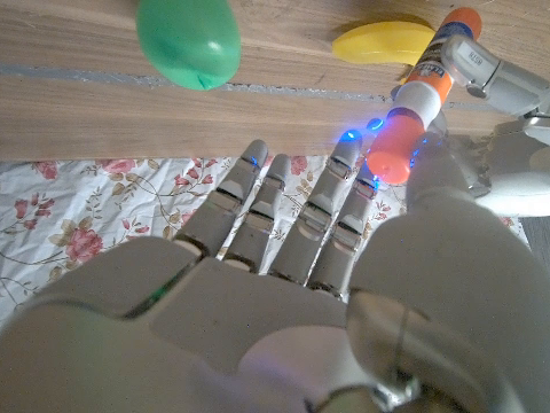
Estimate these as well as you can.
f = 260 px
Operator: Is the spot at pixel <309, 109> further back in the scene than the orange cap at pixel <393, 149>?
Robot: yes
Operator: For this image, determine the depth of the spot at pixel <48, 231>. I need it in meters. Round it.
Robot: Roughly 0.51 m from the viewpoint.
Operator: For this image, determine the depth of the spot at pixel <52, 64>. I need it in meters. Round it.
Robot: Its depth is about 0.29 m.
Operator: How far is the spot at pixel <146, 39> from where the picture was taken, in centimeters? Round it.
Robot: Around 19 cm.
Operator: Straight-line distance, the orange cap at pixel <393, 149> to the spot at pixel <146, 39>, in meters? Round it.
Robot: 0.18 m
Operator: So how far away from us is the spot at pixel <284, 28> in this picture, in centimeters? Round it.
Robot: Around 27 cm.
